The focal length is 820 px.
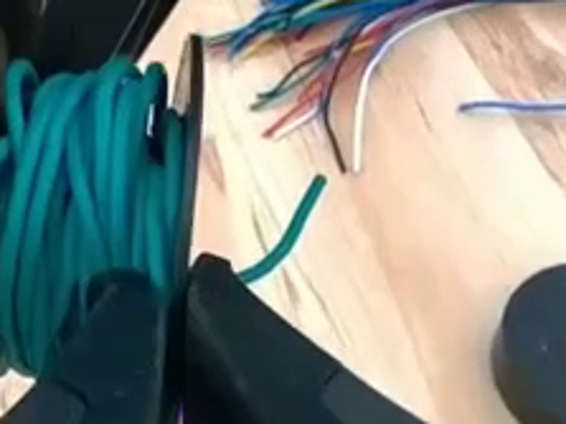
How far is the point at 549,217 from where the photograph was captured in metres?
0.38

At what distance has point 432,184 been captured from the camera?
392 millimetres

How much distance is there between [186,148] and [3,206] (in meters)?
0.03

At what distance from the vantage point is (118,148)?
0.393 feet

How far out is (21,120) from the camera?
0.12 meters

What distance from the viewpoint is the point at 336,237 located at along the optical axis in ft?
1.21

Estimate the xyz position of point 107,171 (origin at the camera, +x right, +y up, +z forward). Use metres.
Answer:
(-0.026, 0.006, 0.118)

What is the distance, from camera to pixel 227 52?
44.7 centimetres

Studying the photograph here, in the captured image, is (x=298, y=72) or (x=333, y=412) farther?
(x=298, y=72)

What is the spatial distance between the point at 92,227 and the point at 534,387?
0.752 feet

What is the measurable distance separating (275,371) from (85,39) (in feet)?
0.27

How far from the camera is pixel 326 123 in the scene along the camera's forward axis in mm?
409

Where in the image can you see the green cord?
(67, 217)

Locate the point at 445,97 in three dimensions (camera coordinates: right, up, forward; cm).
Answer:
(7.7, 5.7, 43.0)

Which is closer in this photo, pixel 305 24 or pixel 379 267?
pixel 379 267

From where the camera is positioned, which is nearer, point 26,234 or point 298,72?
point 26,234

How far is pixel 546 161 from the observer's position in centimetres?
40.4
